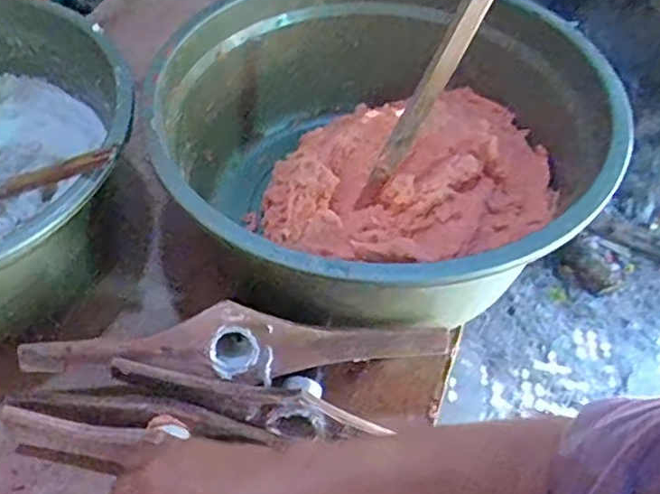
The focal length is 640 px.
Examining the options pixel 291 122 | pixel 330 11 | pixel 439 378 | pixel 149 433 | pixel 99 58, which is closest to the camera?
pixel 149 433

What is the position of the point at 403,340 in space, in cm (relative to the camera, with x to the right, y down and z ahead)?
(6.1, 8.0, 55.3)

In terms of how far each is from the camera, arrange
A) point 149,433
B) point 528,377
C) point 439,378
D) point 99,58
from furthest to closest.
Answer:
point 528,377, point 99,58, point 439,378, point 149,433

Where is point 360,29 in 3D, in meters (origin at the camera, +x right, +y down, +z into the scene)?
(0.033, -0.246, 0.752)

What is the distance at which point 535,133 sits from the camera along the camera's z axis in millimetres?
688

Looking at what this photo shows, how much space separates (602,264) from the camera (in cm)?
191.1

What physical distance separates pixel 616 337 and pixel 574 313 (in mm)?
115

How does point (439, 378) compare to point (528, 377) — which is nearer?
point (439, 378)

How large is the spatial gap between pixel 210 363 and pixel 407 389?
0.18 metres

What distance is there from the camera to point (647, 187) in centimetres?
213.4

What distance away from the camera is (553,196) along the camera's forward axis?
0.65 m

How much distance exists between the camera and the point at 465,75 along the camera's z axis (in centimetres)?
73.0

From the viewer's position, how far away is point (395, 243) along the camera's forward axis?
0.58 m

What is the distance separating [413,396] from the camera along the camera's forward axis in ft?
1.91

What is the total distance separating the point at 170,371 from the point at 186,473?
0.12 meters

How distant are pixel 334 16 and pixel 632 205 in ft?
5.66

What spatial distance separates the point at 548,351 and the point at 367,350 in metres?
1.32

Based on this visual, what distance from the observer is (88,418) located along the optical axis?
0.51m

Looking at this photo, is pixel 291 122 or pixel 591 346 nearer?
pixel 291 122

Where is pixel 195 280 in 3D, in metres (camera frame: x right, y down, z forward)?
(-0.140, 0.035, 0.657)

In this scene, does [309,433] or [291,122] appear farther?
[291,122]

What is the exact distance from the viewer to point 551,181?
0.66m

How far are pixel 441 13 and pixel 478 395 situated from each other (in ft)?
3.65
